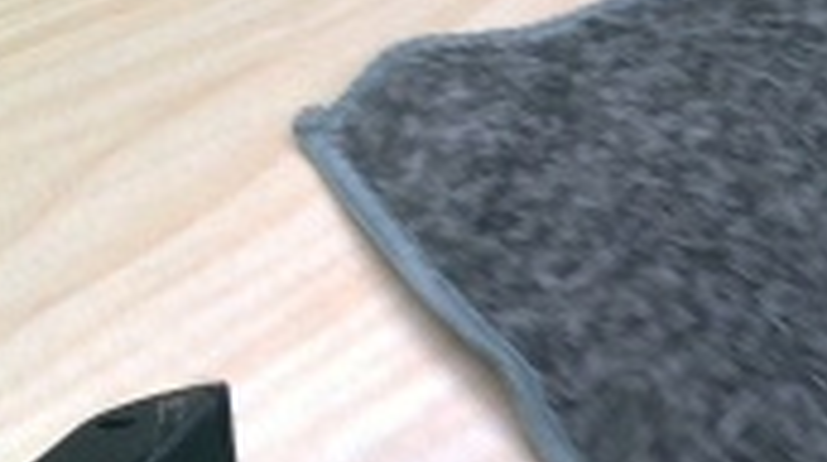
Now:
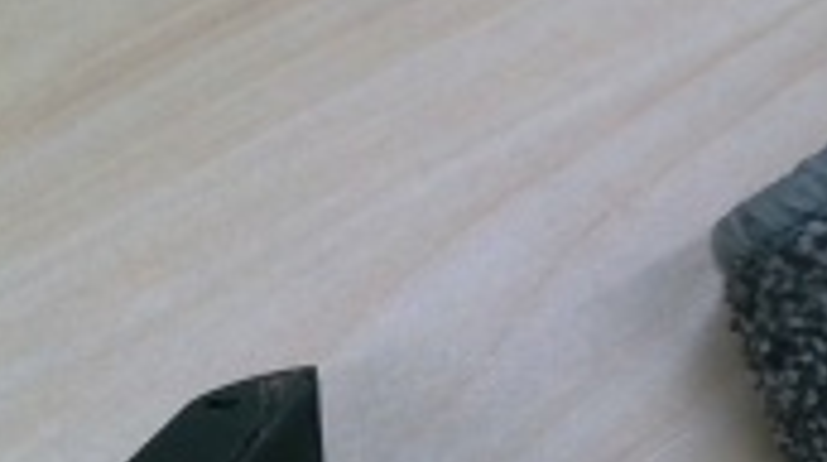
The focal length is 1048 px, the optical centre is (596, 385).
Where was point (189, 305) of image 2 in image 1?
[366, 9]
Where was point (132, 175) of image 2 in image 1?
out of view
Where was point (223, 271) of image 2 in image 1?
out of view
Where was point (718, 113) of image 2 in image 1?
out of view
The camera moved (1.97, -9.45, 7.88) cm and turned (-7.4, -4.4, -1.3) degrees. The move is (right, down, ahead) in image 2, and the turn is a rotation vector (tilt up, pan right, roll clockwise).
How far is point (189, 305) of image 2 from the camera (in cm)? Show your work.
Match in image 1: (366, 9)
Lens distortion: small
Corrected for the turn = (366, 9) rotated by (7.4, 4.4, 1.3) degrees = (449, -150)
Shift in y = -150 − 305 = -455 px
Pixels from centre = -150 − 385 = -535 px
Depth = (focal length × move down − pixels from centre × move ahead) ÷ shift = (1048 × (-9.45) − (-535) × 7.88) ÷ (-455) = (-9903.6 − (-4215.8)) ÷ (-455) = -5687.8 ÷ (-455) = 12.5 cm
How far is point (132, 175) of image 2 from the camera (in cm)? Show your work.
Match in image 1: out of view, so can't triangulate
Depth ≈ 13.1 cm
